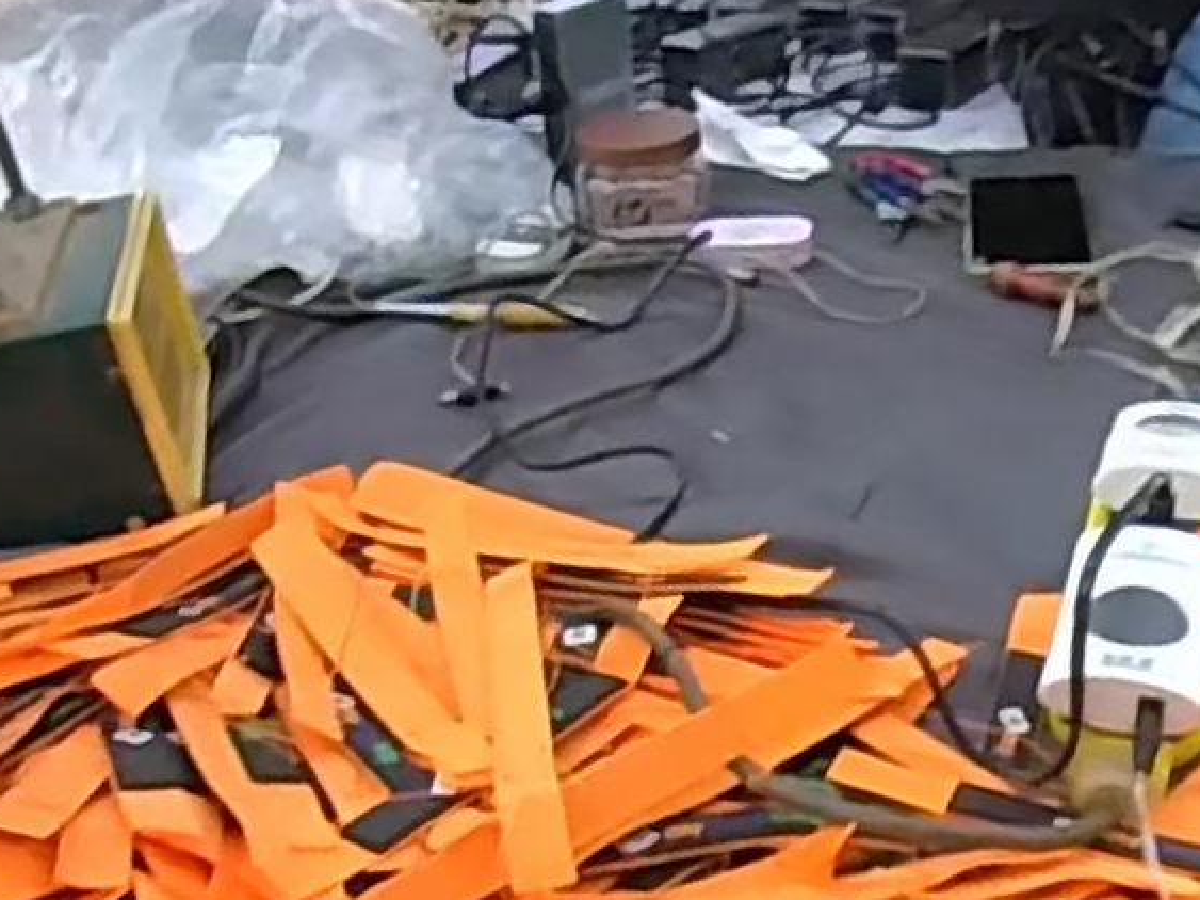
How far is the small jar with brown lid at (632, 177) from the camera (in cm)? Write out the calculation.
Endpoints: (575, 169), (705, 169)
Actual span: about 8.8 cm
Apparent span = 705 - 575 = 130 px
Focal length: about 1530 px
Distance = focal length * actual span / apparent span = 1530 * 8.8 / 130 = 103.6 cm
